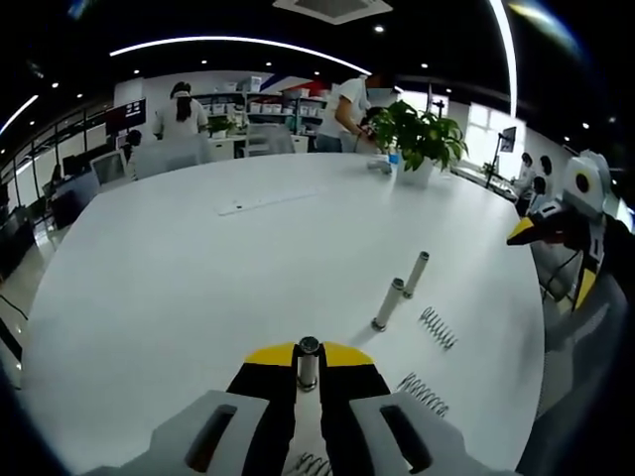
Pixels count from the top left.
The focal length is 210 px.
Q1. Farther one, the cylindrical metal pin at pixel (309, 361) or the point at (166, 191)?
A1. The point at (166, 191).

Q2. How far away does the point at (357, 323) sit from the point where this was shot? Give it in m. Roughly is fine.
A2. 0.19 m.

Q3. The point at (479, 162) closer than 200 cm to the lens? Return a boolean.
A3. False

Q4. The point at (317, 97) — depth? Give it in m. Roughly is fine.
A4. 4.38 m.

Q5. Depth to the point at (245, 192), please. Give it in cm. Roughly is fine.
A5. 49 cm.

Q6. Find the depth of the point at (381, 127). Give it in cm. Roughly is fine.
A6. 67 cm.

